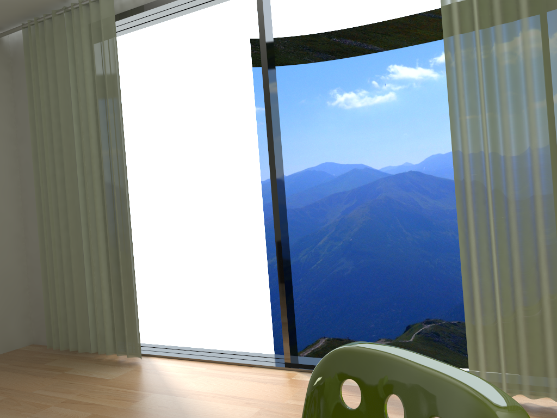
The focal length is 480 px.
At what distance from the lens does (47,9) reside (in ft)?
12.1

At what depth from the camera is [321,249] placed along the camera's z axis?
9152 millimetres

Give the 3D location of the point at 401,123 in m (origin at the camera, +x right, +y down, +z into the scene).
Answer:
(2.22, -1.54, 8.68)

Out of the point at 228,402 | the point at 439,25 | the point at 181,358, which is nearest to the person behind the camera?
the point at 228,402

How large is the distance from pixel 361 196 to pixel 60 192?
244 inches

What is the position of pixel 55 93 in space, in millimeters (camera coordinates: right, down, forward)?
(-1695, -875, 3671)

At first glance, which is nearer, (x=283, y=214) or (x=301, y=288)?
(x=283, y=214)

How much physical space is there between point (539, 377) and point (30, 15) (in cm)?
417

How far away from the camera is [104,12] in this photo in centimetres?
337

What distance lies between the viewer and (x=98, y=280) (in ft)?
11.6

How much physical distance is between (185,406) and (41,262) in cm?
198

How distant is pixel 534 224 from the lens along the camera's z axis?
221 centimetres

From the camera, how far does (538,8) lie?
2.14 meters

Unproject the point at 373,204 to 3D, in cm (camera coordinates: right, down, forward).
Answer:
(175, -9, 890)

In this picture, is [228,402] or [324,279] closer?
[228,402]

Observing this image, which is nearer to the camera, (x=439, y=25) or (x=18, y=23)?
(x=18, y=23)

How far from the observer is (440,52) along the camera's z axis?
8.37 meters

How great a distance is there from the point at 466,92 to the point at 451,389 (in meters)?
1.96

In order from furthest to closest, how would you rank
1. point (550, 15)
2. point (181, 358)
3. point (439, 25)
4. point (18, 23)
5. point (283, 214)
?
point (439, 25) → point (18, 23) → point (181, 358) → point (283, 214) → point (550, 15)

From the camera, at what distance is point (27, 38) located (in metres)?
3.81

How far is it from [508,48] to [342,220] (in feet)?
22.7

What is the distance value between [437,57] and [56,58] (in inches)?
263

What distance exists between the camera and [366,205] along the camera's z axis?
895cm
